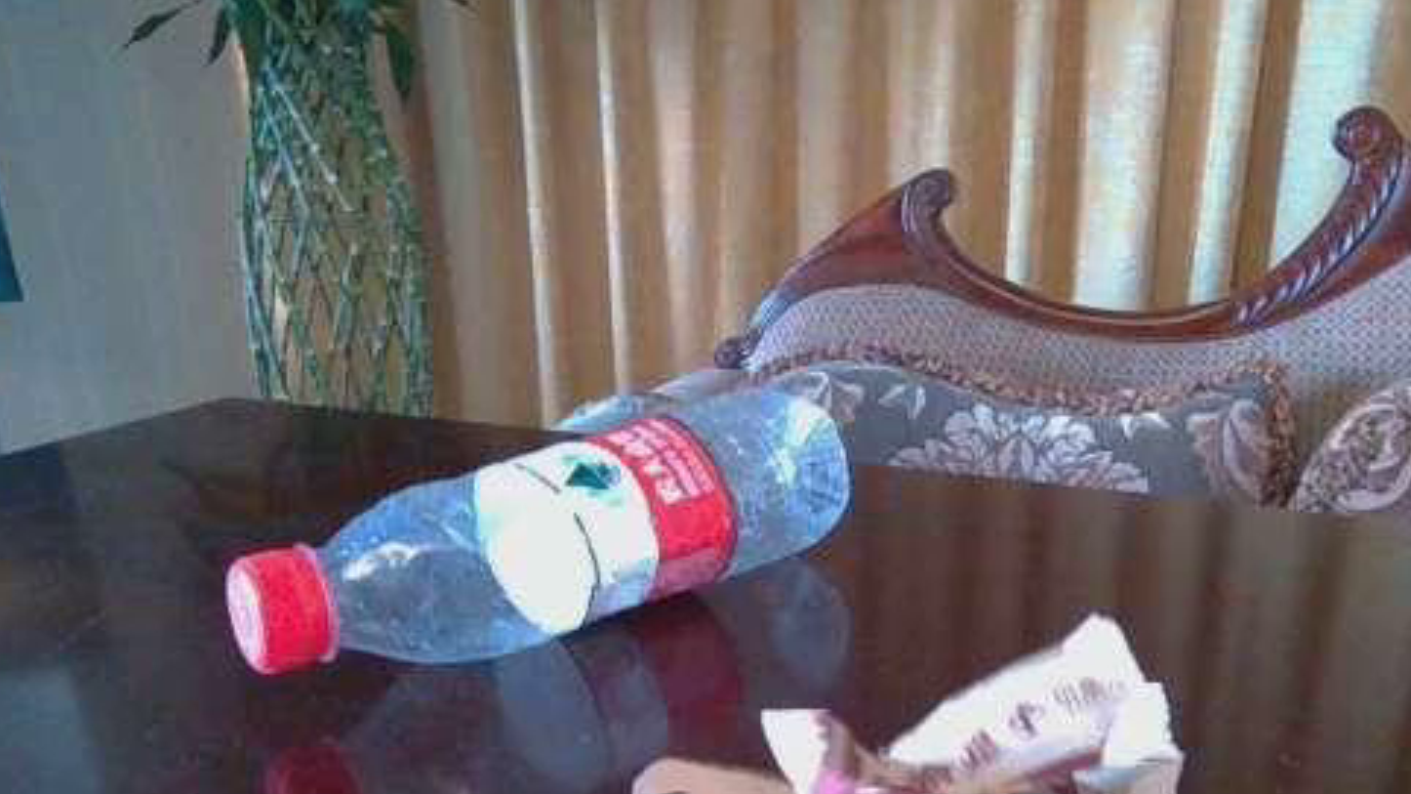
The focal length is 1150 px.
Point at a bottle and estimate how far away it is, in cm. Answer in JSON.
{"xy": [487, 561], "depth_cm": 32.9}
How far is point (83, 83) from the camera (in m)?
2.31
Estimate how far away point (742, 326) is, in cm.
242.3
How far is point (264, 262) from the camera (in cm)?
191.4
